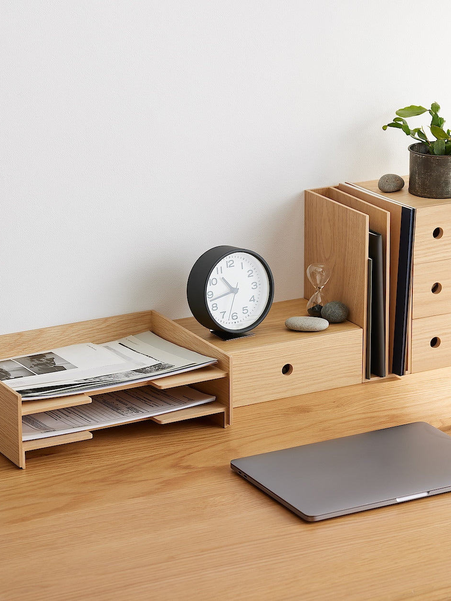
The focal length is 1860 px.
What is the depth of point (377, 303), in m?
2.765
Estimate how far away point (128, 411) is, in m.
2.603
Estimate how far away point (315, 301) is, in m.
2.787
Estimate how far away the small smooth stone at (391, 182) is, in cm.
283.5
